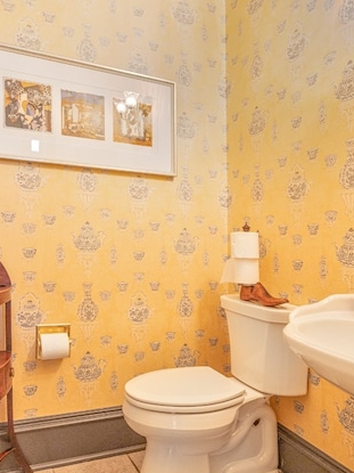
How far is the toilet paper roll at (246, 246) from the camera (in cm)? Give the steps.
Edges: (230, 245), (259, 245)
Actual size ≈ 13.7 cm
Apparent size = 259 - 230 = 29 px
Focal length ≈ 350 px
Depth = focal length · actual size / apparent size = 350 · 13.7 / 29 = 165.3 cm
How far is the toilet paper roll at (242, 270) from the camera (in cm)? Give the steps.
Edges: (221, 272), (259, 272)
Actual size ≈ 17.7 cm
Apparent size = 259 - 221 = 38 px
Depth = focal length · actual size / apparent size = 350 · 17.7 / 38 = 163.0 cm
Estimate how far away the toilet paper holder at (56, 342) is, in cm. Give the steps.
Edges: (35, 342), (72, 342)
Actual size ≈ 17.0 cm
Apparent size = 72 - 35 = 37 px
Depth = focal length · actual size / apparent size = 350 · 17.0 / 37 = 160.8 cm
